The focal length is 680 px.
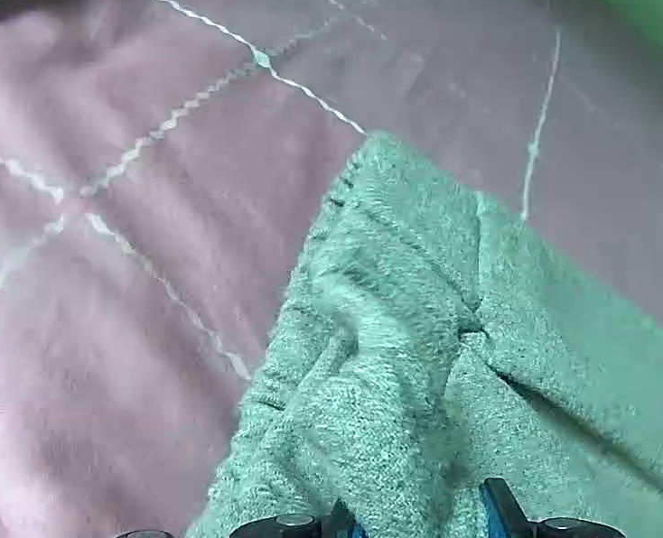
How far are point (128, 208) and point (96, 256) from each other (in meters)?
0.02

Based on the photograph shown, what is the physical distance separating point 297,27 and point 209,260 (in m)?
0.18

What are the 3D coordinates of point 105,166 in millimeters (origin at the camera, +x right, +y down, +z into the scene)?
(-67, -31, 191)

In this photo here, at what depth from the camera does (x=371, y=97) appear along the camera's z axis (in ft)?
1.03

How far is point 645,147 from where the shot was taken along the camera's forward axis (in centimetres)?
53.5

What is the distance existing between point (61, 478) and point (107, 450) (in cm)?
1.2

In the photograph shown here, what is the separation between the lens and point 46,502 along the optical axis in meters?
0.11

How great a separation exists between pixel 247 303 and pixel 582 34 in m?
0.66

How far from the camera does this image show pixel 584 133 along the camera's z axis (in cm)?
46.3

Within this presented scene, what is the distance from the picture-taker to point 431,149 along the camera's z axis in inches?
12.40

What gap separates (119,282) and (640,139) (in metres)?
0.51

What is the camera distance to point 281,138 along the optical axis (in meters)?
0.24

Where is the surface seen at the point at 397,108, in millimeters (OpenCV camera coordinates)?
(31, -79, 325)

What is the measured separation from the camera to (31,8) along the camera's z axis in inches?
8.63

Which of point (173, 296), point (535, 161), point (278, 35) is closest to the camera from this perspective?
point (173, 296)

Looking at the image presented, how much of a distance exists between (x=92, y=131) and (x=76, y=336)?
0.08 m

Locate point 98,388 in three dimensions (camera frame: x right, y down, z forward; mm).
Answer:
(-50, 24, 137)

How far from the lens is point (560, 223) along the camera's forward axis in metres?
0.34

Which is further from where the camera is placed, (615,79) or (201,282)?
(615,79)

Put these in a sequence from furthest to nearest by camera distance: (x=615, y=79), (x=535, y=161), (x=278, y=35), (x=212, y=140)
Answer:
(x=615, y=79) → (x=535, y=161) → (x=278, y=35) → (x=212, y=140)

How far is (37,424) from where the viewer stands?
0.12 m

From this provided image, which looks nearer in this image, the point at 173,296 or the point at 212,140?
the point at 173,296

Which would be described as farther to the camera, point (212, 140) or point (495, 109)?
point (495, 109)
